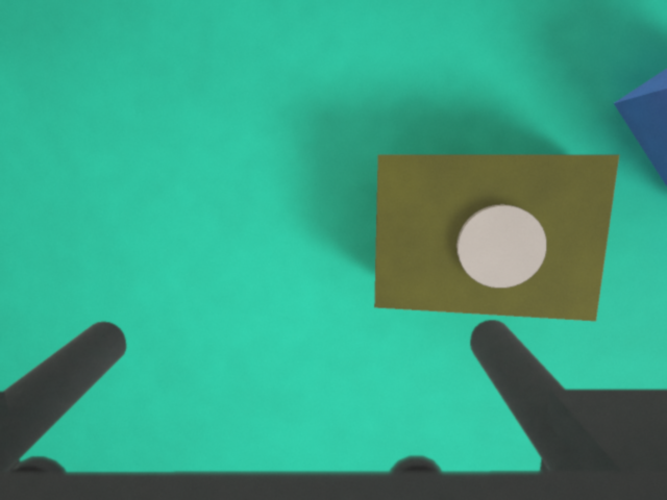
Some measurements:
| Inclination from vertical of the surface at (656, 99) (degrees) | 0 |
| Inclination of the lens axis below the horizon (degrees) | 74 |
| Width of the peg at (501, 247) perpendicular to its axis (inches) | 1.9 |
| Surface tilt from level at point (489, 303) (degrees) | 0 |
